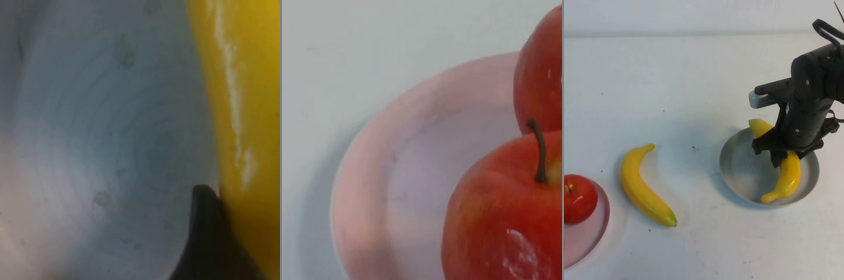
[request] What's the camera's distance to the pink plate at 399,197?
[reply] I'd say 28.9 cm.
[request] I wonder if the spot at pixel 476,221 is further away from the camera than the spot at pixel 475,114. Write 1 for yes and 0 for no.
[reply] 0
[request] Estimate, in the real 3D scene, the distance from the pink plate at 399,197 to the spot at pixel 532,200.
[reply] Just about 12.0 cm.
